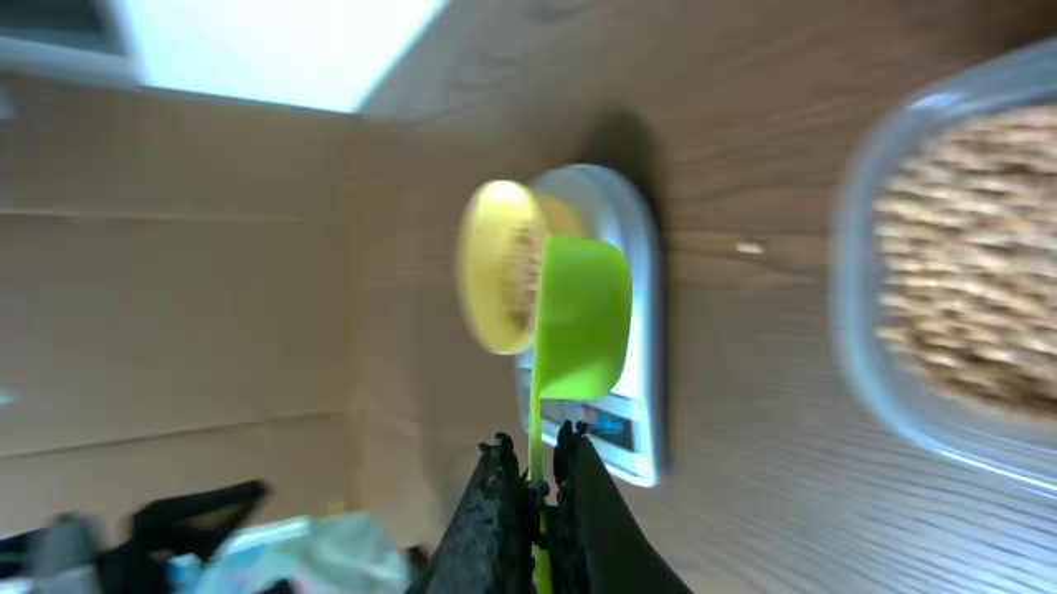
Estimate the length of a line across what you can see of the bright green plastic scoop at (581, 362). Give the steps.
Actual size ≈ 2.0 cm
Edges: (534, 357), (621, 367)
Apparent size = √((621 - 534)² + (367 - 357)²) = 88 px
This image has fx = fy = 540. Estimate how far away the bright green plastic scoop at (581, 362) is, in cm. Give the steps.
Distance from the camera = focal length · actual size / apparent size = 540 · 2.0 / 88 = 12.3 cm
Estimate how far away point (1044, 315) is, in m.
0.155
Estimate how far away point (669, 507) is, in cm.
35.4
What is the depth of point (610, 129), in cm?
39.6
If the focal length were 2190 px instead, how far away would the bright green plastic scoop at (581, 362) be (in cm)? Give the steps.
Distance from the camera = focal length · actual size / apparent size = 2190 · 2.0 / 88 = 49.8 cm
